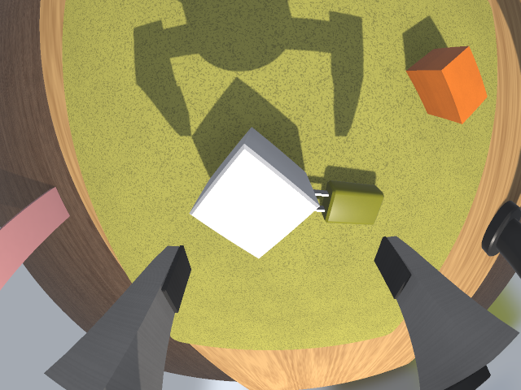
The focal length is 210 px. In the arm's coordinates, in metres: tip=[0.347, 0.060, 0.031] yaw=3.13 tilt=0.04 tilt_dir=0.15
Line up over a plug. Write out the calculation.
Plug: pixel (350, 202)
Where the gripper would land: (284, 228)
Gap right in the image ≈ 0.048 m
Gap up in the image ≈ -0.002 m
Image right, in the arm's axes = (cos(yaw), sin(yaw)) = (cos(3.13), sin(3.13)) = (-1.000, 0.012)
Image up, in the arm's axes = (-sin(yaw), cos(yaw)) = (-0.012, -1.000)
Move = gap right × image right + gap up × image up = 0.048 × (-1.000, 0.012) + (-0.002) × (-0.012, -1.000) = (-0.048, 0.003) m
New position = tip + move = (0.347, 0.060) + (-0.048, 0.003) = (0.299, 0.063) m
Distance to move = √((-0.048)² + 0.003²) = 0.048 m
Lined up before moving (within 0.02 m)? 0.048 ≥ 0.02, so no
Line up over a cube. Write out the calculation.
Cube: pixel (448, 83)
Where the gripper would land: (284, 228)
Gap right in the image ≈ 0.099 m
Gap up in the image ≈ 0.087 m
Image right, in the arm's axes = (cos(yaw), sin(yaw)) = (cos(3.13), sin(3.13)) = (-1.000, 0.012)
Image up, in the arm's axes = (-sin(yaw), cos(yaw)) = (-0.012, -1.000)
Move = gap right × image right + gap up × image up = 0.099 × (-1.000, 0.012) + 0.087 × (-0.012, -1.000) = (-0.100, -0.086) m
New position = tip + move = (0.347, 0.060) + (-0.100, -0.086) = (0.247, -0.026) m
Distance to move = √((-0.100)² + (-0.086)²) = 0.132 m
Lined up before moving (within 0.02 m)? 0.132 ≥ 0.02, so no
